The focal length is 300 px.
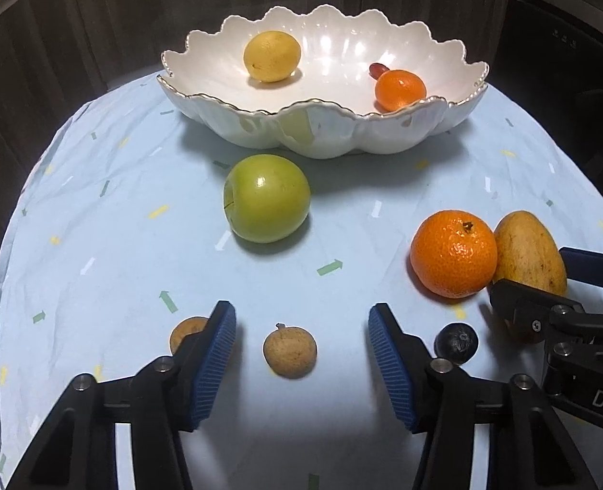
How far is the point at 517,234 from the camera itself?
126mm

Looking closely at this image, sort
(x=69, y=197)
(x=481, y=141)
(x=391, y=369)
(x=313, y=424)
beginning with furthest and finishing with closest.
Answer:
1. (x=481, y=141)
2. (x=69, y=197)
3. (x=313, y=424)
4. (x=391, y=369)

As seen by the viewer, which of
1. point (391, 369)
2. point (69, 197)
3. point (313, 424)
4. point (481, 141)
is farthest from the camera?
point (481, 141)

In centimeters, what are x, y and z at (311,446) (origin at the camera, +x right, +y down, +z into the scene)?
(0.4, 8.6, 10.5)

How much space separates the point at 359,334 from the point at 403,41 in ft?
1.031

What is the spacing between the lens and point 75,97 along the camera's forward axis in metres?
0.472

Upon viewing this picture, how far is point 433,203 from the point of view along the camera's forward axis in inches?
7.15

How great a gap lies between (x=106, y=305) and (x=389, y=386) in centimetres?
15.2

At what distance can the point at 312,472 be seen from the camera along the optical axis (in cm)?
9.7

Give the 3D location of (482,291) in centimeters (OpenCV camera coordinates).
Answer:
(10.2, 2.7, 14.2)

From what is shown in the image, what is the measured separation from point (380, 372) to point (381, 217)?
0.093 metres

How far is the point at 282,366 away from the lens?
11.4cm

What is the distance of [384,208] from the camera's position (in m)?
0.180

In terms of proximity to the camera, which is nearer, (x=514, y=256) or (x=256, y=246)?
(x=514, y=256)

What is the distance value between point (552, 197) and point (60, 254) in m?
0.384

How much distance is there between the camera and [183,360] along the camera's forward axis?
0.265 feet

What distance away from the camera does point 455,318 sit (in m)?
0.136

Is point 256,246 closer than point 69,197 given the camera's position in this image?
Yes

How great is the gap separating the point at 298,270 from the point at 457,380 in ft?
0.336

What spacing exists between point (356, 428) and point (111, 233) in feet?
0.607

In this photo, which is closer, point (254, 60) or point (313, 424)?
point (313, 424)

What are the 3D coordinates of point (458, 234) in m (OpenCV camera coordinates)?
(0.074, -0.004, 0.125)

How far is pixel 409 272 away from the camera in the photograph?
0.153 m
